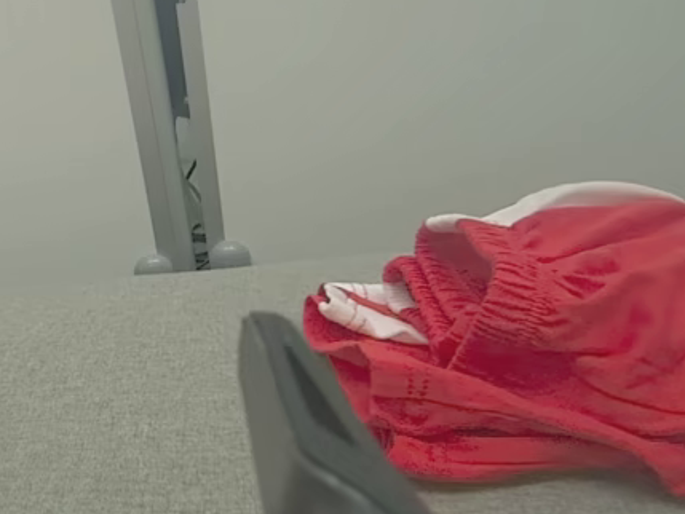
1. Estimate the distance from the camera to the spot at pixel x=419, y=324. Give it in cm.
35.7
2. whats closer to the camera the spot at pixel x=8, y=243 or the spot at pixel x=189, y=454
spot at pixel x=189, y=454
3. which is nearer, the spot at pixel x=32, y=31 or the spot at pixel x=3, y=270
spot at pixel x=32, y=31
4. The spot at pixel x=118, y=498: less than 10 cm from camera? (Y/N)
N
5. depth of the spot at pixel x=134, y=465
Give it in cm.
29.5
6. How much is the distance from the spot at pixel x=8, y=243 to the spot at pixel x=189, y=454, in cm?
49.2
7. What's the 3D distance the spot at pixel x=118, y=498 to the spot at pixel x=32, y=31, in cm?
48.1
